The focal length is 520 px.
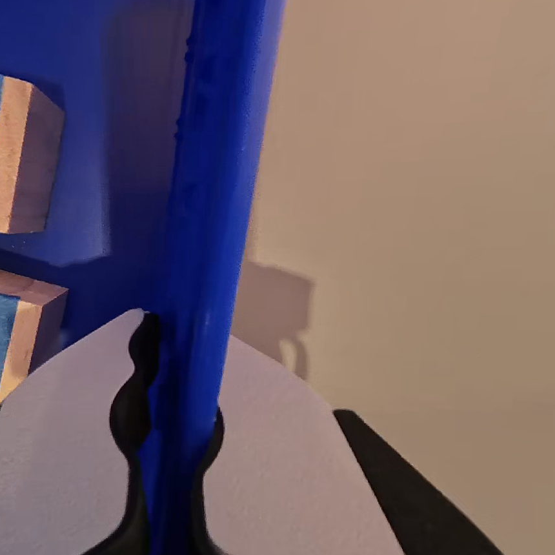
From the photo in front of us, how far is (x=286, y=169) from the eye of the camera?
186 mm

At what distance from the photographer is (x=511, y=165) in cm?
20.0

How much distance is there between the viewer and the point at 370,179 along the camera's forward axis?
192 mm

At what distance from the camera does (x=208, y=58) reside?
11.9 centimetres

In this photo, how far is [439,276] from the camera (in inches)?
7.89

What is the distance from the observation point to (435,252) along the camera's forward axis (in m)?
0.199

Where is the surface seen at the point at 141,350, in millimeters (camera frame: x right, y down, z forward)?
(-31, 17, 113)

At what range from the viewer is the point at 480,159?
19.8 centimetres

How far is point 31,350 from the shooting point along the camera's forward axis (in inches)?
5.38

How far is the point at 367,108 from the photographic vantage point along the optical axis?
0.189m
